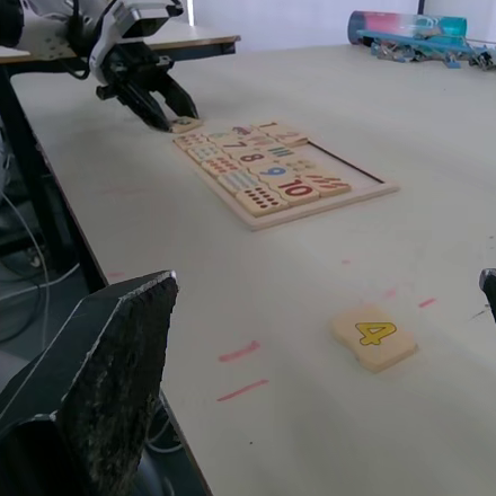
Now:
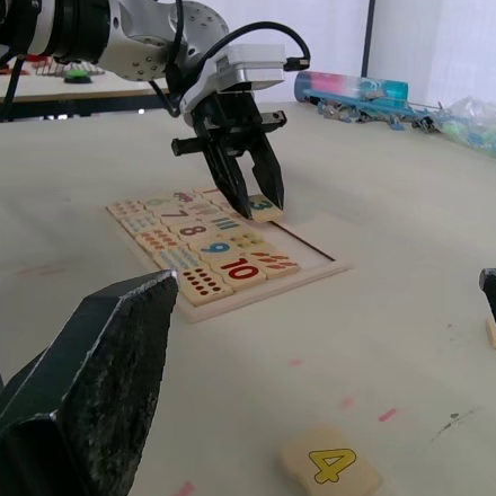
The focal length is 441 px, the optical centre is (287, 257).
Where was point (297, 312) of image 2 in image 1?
[347, 224]
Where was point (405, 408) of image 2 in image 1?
[442, 298]
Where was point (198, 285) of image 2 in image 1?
[259, 200]
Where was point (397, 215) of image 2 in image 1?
[447, 146]
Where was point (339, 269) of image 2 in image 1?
[388, 190]
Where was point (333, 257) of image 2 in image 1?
[382, 180]
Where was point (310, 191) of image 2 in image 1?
[362, 124]
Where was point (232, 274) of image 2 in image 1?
[289, 192]
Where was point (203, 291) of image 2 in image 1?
[263, 205]
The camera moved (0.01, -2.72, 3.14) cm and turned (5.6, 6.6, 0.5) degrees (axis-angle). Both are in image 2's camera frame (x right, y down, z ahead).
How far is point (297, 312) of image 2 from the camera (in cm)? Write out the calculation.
In image 1: (347, 224)
Lens distortion: small
Without the rotation = (347, 224) rotated by (-5.6, -6.6, -0.5) degrees = (296, 267)
Disparity in y = 267 - 312 = -45 px
Pixels from centre = 267 - 257 = 10 px
Depth = (focal length * move down - pixels from centre * move ahead) / disparity = (441 * (-2.72) - 10 * 3.14) / (-45) = (-1199.52 - 31.4) / (-45) = -1230.92 / (-45) = 27.4 cm
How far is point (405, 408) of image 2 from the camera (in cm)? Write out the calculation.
In image 1: (442, 298)
Lens distortion: small
Without the rotation = (442, 298) rotated by (-5.6, -6.6, -0.5) degrees = (389, 339)
Disparity in y = 339 - 408 = -69 px
Pixels from centre = 339 - 257 = 82 px
Depth = (focal length * move down - pixels from centre * move ahead) / disparity = (441 * (-2.72) - 82 * 3.14) / (-69) = (-1199.52 - 257.48) / (-69) = -1457 / (-69) = 21.1 cm
